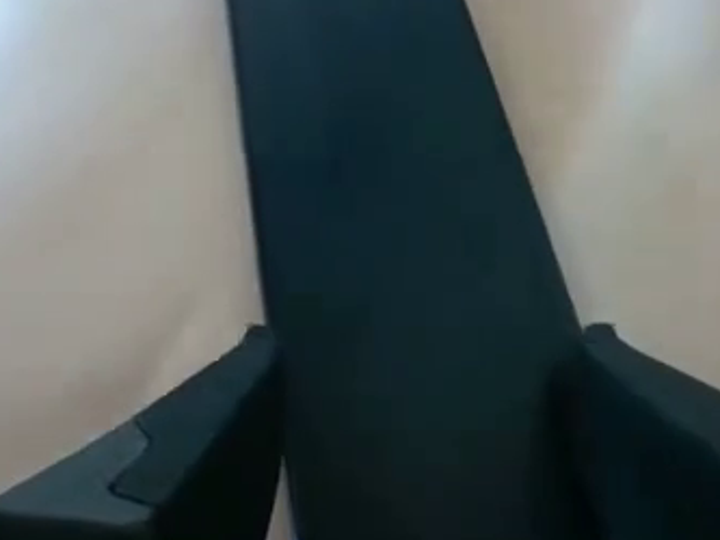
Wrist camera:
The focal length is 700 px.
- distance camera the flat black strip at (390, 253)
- about 3.9 inches
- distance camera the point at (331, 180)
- about 4.1 inches
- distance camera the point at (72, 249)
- about 3.8 inches
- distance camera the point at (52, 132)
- about 4.0 inches
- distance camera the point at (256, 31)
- about 4.4 inches
